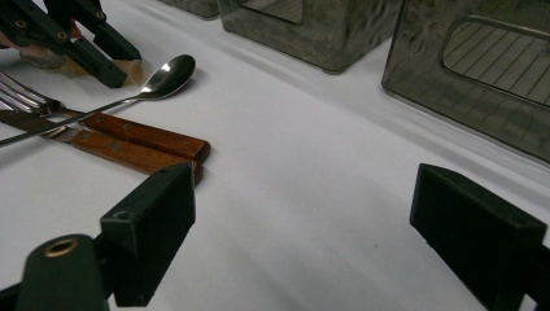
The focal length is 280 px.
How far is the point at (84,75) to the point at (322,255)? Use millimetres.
261 millimetres

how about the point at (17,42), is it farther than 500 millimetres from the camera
No

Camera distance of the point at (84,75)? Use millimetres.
256 millimetres

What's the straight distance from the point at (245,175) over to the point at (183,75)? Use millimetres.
109 millimetres

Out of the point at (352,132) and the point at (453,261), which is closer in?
The point at (453,261)

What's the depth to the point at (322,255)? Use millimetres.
130 millimetres

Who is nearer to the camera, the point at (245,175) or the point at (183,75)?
The point at (245,175)

